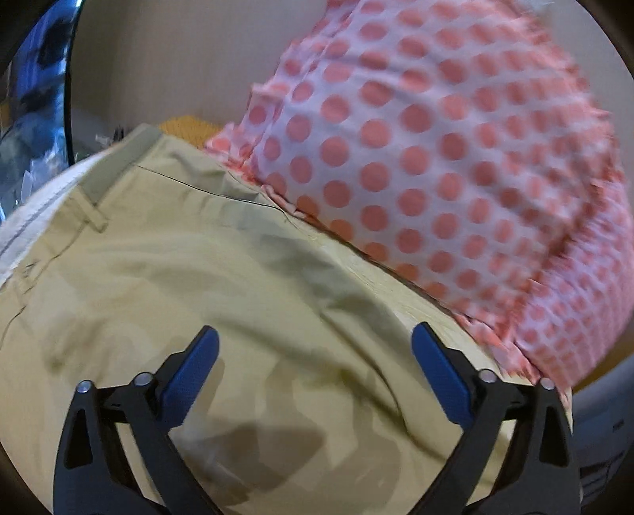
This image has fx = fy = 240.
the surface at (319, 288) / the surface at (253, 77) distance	14.3 inches
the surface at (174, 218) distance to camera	7.3 inches
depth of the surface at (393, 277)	10.8 inches
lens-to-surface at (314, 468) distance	4.2 inches
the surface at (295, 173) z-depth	10.4 inches
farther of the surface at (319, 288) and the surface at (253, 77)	the surface at (253, 77)
